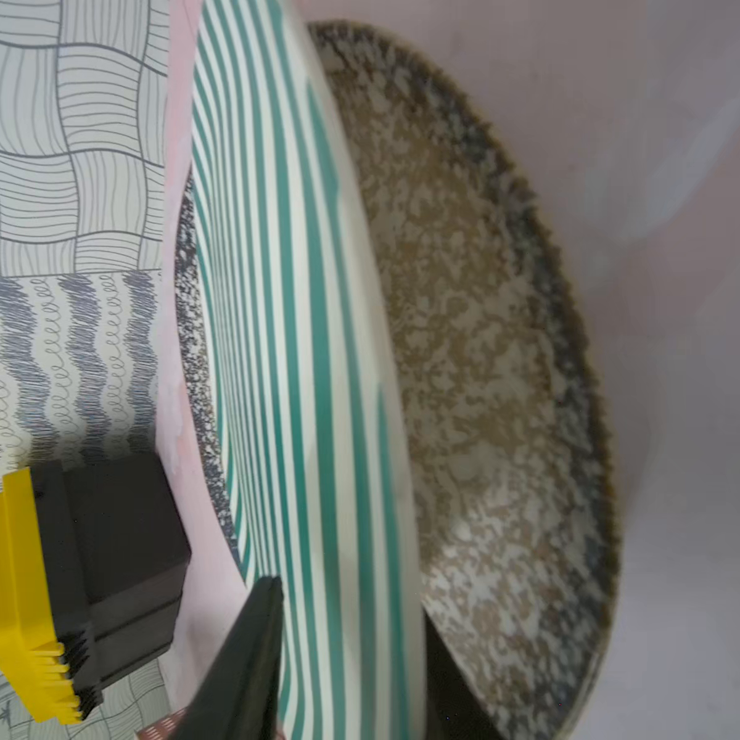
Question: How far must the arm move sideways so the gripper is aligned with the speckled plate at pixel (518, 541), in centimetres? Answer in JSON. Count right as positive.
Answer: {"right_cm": 5}

